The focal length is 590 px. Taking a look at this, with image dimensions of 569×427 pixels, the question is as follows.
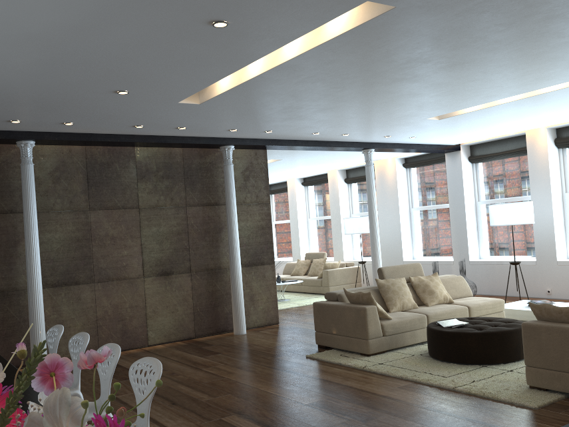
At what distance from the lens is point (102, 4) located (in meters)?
3.64

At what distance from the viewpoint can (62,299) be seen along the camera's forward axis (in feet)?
25.6

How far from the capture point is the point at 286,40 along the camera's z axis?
4.61 m

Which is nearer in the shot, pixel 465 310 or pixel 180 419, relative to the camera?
pixel 180 419

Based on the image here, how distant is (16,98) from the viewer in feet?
18.7

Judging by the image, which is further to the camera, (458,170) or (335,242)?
(335,242)

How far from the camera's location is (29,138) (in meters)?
7.29

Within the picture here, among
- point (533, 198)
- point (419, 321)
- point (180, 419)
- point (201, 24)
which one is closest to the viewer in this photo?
point (201, 24)

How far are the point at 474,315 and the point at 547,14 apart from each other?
440 centimetres

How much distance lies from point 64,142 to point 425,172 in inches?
323

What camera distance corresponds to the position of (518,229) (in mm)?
11394

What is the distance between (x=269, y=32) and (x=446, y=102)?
379 cm

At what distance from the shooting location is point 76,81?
17.3 ft

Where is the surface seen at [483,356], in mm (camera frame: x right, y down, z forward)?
(2012, 1448, 6026)

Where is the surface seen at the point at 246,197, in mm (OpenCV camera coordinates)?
(-616, -258, 9547)

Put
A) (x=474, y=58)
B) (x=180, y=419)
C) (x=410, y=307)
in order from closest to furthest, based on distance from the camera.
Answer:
1. (x=180, y=419)
2. (x=474, y=58)
3. (x=410, y=307)

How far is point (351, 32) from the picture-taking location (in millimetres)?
4561

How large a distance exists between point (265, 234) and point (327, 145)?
6.04ft

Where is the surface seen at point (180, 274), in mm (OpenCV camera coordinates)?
(-1567, 918, 8791)

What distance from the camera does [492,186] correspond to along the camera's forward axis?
1185cm

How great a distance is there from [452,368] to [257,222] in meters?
4.43

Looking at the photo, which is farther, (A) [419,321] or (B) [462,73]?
(A) [419,321]

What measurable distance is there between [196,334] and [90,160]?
9.82ft
